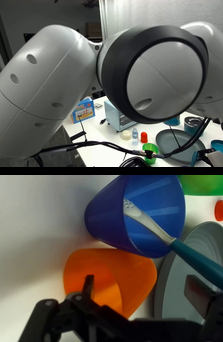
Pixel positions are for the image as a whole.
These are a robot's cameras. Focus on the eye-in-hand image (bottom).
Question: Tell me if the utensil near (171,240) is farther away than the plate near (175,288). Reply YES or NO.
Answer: NO

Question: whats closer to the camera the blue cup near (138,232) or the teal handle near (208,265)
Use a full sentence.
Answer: Of the blue cup near (138,232) and the teal handle near (208,265), the one in front from the camera's view is the teal handle.

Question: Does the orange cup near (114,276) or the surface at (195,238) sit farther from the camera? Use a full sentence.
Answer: For the orange cup near (114,276) versus the surface at (195,238), the deeper object is the surface at (195,238).

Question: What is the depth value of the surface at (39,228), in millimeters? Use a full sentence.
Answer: Along the camera's viewing axis, the surface at (39,228) is 159 millimeters out.

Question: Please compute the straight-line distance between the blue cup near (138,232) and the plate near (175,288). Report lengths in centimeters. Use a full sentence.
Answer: The vector from the blue cup near (138,232) to the plate near (175,288) has a length of 16.3 centimeters.

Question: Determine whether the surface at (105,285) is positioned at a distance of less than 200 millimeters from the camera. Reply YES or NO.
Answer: YES

